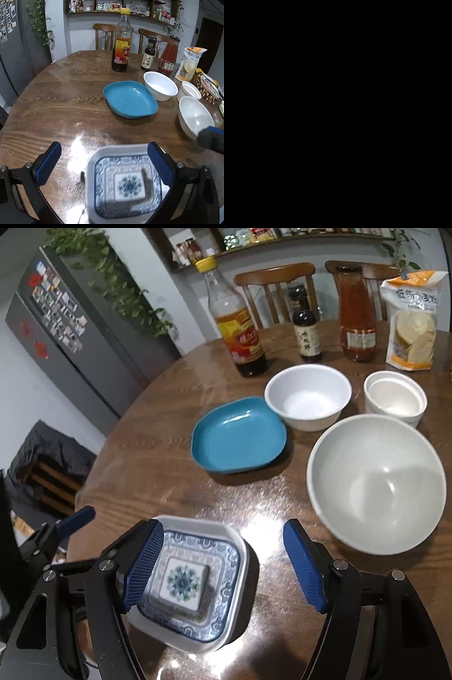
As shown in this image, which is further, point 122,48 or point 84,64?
point 84,64

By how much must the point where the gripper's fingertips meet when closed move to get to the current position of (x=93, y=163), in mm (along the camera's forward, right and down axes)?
(34, -22, 53)

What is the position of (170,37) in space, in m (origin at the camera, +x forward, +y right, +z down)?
(0.301, 0.243, -0.302)

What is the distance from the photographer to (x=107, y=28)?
879 mm

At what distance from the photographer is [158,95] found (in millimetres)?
265

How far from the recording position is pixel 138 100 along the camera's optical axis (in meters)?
0.289

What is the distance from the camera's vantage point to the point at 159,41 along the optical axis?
3.224 feet

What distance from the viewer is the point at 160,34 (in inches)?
34.76

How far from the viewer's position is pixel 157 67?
465 millimetres

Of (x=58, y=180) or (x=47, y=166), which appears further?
(x=58, y=180)

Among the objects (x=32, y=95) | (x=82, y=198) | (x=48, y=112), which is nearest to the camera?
(x=82, y=198)

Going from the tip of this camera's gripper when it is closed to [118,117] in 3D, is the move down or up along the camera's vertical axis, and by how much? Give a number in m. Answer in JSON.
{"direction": "up", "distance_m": 0.023}

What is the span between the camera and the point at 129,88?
1.010ft

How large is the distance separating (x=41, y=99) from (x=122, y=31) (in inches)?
12.87

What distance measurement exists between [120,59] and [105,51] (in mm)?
260

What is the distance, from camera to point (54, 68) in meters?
0.382

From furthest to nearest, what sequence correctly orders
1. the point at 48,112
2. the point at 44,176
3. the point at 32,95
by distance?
the point at 32,95 > the point at 48,112 > the point at 44,176

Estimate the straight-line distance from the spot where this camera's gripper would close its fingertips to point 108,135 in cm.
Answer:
8.8

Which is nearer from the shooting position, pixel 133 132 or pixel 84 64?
pixel 133 132

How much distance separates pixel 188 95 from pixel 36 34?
1331mm

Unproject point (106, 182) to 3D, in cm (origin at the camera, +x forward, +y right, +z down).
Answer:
(15.1, -0.8, 11.9)

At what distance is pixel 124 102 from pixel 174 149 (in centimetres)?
17.7

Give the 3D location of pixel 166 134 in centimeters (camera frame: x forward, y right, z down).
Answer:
(23.0, 13.2, 5.4)

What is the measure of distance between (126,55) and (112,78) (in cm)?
10.0

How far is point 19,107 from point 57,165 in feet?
0.769

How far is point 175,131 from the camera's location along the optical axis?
238mm

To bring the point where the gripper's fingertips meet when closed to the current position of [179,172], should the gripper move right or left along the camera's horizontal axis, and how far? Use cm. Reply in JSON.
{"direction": "right", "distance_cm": 6.1}
